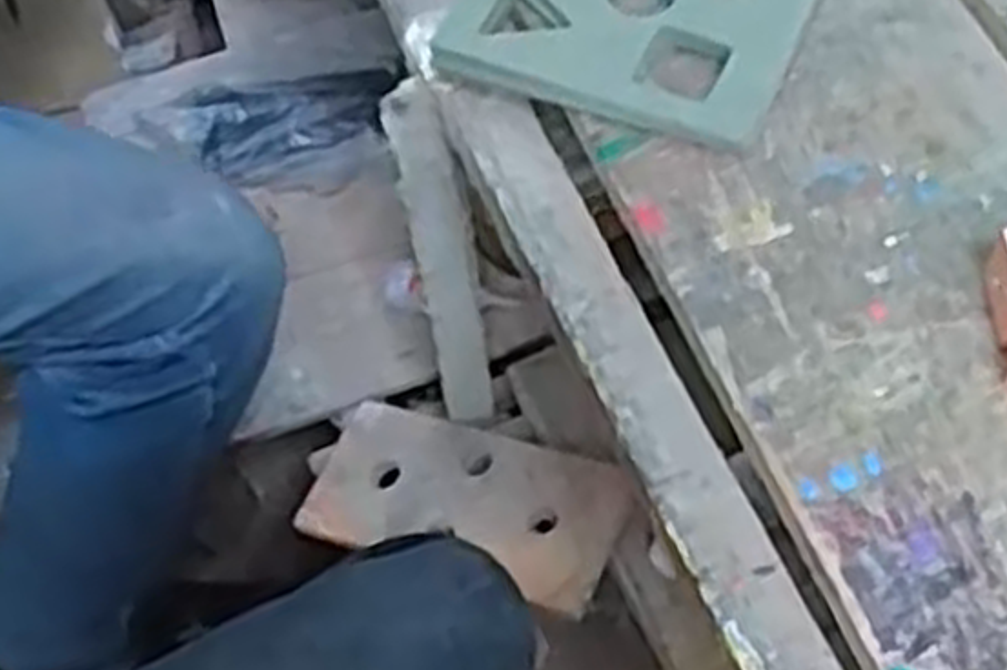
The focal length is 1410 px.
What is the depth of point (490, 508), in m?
0.805
